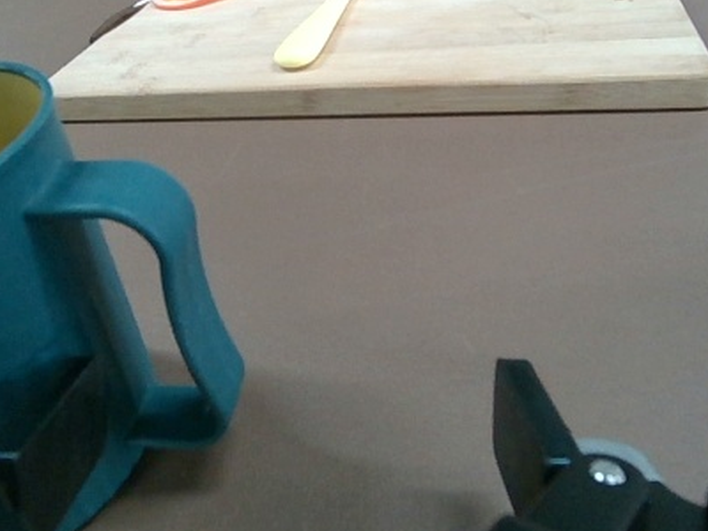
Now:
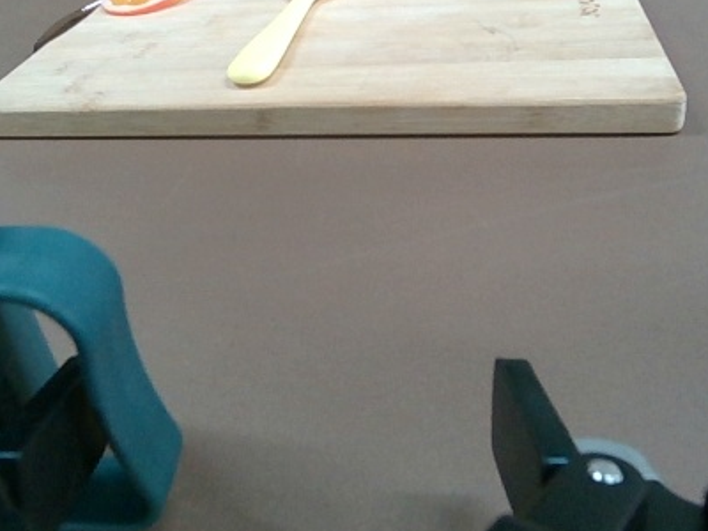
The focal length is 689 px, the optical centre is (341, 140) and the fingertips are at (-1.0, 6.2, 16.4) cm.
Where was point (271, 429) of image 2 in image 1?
[323, 369]
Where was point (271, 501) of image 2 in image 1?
[325, 430]
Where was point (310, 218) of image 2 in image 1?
[355, 188]
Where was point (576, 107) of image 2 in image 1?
[609, 83]
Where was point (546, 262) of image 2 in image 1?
[579, 225]
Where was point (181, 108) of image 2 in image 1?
[231, 91]
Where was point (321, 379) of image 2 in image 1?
[368, 327]
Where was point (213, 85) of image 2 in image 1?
[260, 70]
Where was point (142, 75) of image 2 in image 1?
[193, 62]
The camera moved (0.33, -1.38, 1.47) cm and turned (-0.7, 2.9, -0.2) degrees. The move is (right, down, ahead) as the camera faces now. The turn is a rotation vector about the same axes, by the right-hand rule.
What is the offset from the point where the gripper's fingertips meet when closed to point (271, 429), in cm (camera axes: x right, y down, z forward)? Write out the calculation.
Match in image 1: (323, 369)
Lens distortion: small
Corrected for the turn = (323, 369) rotated by (0.7, -2.9, 0.2) degrees = (287, 360)
Parallax in y = 360 - 429 = -69 px
Pixels from centre = 360 - 140 = 220 px
Depth = (focal length * move down - pixels from centre * move ahead) / parallax = (689 * (-1.38) - 220 * 1.47) / (-69) = (-950.82 - 323.4) / (-69) = -1274.22 / (-69) = 18.5 cm
Right of the camera = (x - centre x) * depth / focal length = (271 - 341) * 18.5 / 689 = -1.9 cm
Down from the camera = (y - centre y) * depth / focal length = (429 - 140) * 18.5 / 689 = 7.8 cm
From the fingertips = (right, down, depth) - fingertips = (-1.9, 7.8, 18.5) - (-1.0, 6.2, 16.4) = (-0.9, 1.6, 2.1) cm
Is that point where the fingertips would close? no
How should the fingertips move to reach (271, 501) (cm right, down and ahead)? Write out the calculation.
Match in image 1: (325, 430)
Lens distortion: small
Corrected for the turn = (325, 430) rotated by (0.7, -2.9, 0.2) degrees = (289, 421)
Parallax in y = 421 - 501 = -80 px
Pixels from centre = 421 - 140 = 281 px
Depth = (focal length * move down - pixels from centre * move ahead) / parallax = (689 * (-1.38) - 281 * 1.47) / (-80) = (-950.82 - 413.07) / (-80) = -1363.89 / (-80) = 17.0 cm
Right of the camera = (x - centre x) * depth / focal length = (271 - 341) * 17.0 / 689 = -1.7 cm
Down from the camera = (y - centre y) * depth / focal length = (501 - 140) * 17.0 / 689 = 8.9 cm
From the fingertips = (right, down, depth) - fingertips = (-1.7, 8.9, 17.0) - (-1.0, 6.2, 16.4) = (-0.7, 2.7, 0.6) cm
Is that point where the fingertips would close? no
